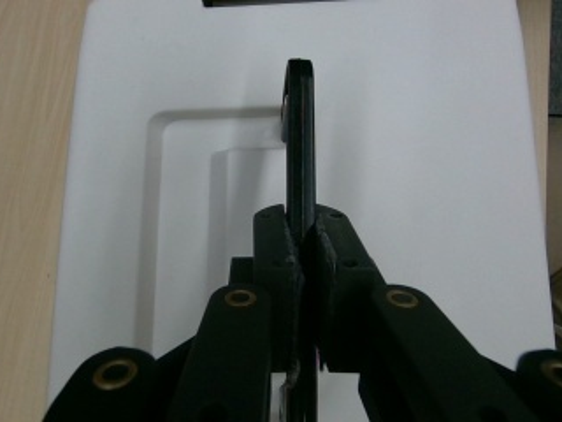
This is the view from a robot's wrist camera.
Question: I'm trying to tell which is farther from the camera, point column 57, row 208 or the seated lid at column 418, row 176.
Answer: It's point column 57, row 208.

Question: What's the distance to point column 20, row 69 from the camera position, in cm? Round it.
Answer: I'd say 34 cm.

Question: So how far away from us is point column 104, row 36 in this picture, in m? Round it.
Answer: Approximately 0.19 m.

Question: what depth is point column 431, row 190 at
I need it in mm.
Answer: Approximately 183 mm.

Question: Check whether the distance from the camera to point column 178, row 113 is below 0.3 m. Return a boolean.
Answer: true

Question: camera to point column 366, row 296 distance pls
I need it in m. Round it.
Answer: It's 0.08 m away.

